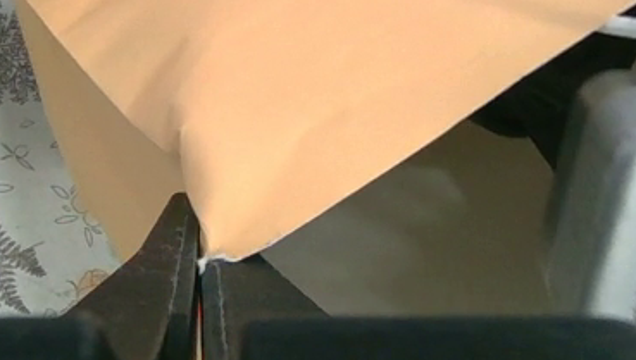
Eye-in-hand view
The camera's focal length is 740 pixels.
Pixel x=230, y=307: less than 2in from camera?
no
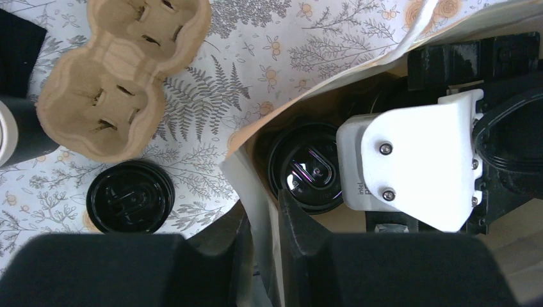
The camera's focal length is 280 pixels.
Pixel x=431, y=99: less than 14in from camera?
yes
